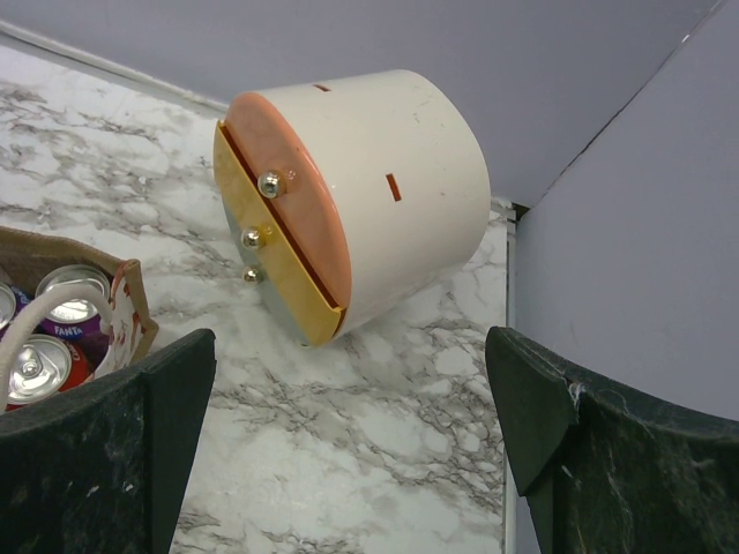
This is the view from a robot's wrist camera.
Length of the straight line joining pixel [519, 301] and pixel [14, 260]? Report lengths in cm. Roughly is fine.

61 cm

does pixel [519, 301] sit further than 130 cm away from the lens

no

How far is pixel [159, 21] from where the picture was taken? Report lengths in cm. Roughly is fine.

59 cm

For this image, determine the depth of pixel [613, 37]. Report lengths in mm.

523 mm

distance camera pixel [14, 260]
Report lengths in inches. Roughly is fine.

15 in

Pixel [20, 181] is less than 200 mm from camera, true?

no

